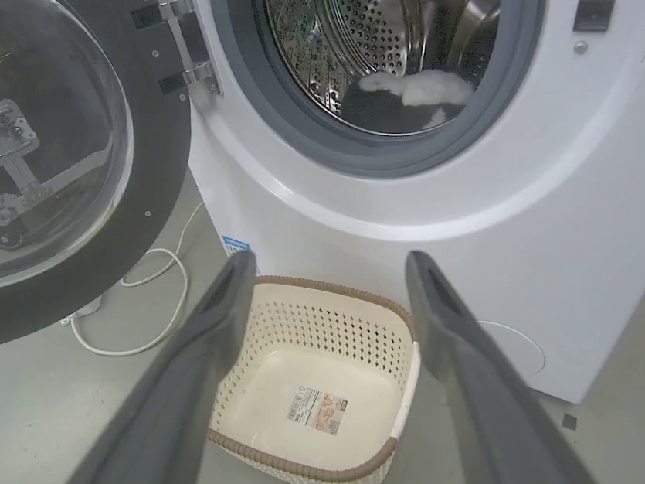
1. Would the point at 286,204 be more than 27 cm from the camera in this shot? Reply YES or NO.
YES
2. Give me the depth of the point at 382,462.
0.368 m
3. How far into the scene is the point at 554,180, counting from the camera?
0.331 m
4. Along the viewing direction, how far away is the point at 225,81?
0.485 m
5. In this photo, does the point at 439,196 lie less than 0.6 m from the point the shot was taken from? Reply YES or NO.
YES
